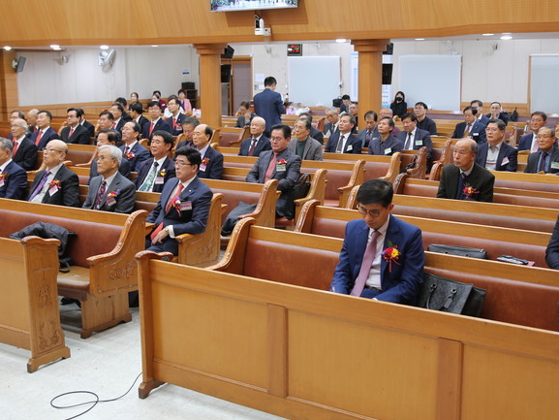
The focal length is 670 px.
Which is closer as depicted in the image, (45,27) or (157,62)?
(45,27)

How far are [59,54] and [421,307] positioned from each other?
46.5ft

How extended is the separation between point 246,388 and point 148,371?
27.6 inches

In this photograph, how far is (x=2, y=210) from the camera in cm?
567

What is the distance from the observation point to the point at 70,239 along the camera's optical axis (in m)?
5.21

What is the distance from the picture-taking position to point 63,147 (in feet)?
19.3

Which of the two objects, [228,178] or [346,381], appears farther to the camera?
[228,178]

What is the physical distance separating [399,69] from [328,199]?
9.83m

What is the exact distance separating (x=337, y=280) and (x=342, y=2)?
7.31 m

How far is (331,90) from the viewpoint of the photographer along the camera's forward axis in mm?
17488

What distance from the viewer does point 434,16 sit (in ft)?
30.4

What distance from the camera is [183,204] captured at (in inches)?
208

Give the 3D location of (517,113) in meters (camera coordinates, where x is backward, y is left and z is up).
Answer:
(-15.07, -5.43, 2.21)

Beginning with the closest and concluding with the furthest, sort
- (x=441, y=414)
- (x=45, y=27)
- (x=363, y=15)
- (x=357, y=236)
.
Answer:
1. (x=441, y=414)
2. (x=357, y=236)
3. (x=363, y=15)
4. (x=45, y=27)

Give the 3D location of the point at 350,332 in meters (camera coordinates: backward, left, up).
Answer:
(-3.24, -0.34, -0.59)

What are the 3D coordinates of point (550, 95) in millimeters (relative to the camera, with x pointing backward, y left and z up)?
(-14699, -6050, 2550)

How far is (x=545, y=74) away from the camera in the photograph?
14668 millimetres

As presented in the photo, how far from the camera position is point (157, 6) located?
1185 centimetres

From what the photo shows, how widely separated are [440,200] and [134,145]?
3841mm

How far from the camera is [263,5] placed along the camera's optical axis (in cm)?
1051

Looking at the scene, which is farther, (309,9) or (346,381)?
(309,9)

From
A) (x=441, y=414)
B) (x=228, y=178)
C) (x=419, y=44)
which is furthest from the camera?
(x=419, y=44)

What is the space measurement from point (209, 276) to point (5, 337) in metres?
1.78
